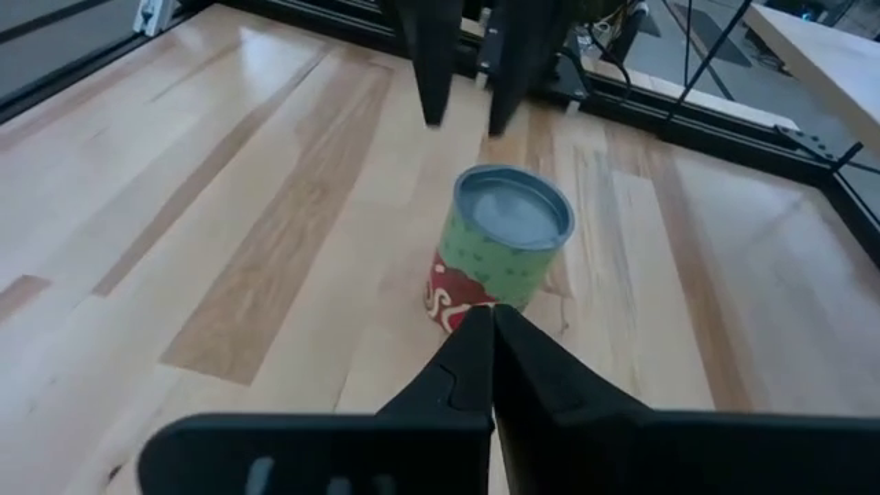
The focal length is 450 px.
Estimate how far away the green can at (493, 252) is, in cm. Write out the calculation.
Actual span ≈ 5.7 cm
Edge pixels: (442, 237), (548, 268)
Span in pixels = sqrt((548 - 442)^2 + (268 - 237)^2) = 110 px
Depth = focal length * actual span / span in pixels = 450 * 5.7 / 110 = 23.3 cm
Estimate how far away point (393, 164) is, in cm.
36.6
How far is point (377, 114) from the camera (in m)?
0.41
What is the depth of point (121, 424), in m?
0.20
